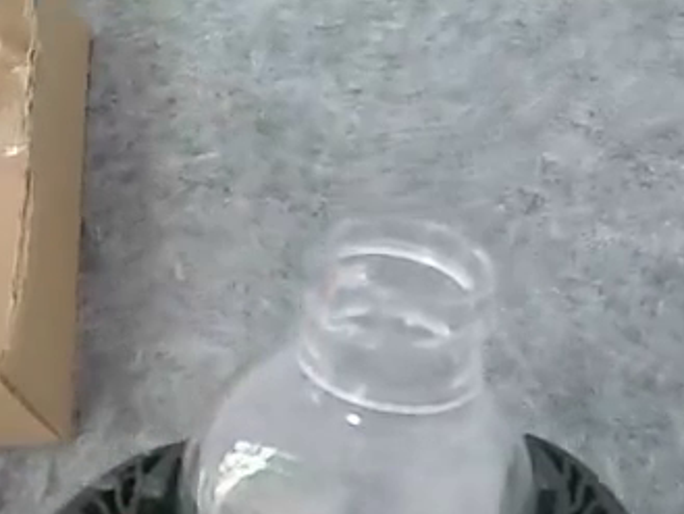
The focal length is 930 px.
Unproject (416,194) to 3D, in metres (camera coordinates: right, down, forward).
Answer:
(0.024, -0.020, 0.297)

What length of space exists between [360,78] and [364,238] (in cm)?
6.5

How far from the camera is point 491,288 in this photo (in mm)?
276

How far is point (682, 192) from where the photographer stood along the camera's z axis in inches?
11.38

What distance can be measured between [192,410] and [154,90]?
12.4 cm

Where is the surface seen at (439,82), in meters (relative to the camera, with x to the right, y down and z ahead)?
(0.033, -0.059, 0.321)

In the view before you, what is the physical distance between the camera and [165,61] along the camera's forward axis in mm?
338

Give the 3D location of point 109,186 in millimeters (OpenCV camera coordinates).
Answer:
(-76, -23, 310)

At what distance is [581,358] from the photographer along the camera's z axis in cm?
26.2

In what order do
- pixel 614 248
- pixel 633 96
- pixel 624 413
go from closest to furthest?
pixel 624 413 → pixel 614 248 → pixel 633 96

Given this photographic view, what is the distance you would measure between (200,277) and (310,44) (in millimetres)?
99

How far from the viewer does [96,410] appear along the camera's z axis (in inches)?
10.51

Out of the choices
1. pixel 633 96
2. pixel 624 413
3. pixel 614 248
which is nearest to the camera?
pixel 624 413

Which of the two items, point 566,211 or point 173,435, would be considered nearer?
point 173,435

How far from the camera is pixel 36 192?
10.10 inches

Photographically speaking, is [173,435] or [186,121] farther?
[186,121]

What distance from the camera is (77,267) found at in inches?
11.40

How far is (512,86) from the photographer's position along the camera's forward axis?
1.040ft

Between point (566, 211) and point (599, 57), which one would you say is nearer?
point (566, 211)

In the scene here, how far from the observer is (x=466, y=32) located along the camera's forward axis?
332 millimetres

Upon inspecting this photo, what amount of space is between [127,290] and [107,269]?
0.01 meters

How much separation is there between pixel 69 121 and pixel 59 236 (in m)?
0.05

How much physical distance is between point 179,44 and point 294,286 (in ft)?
0.37
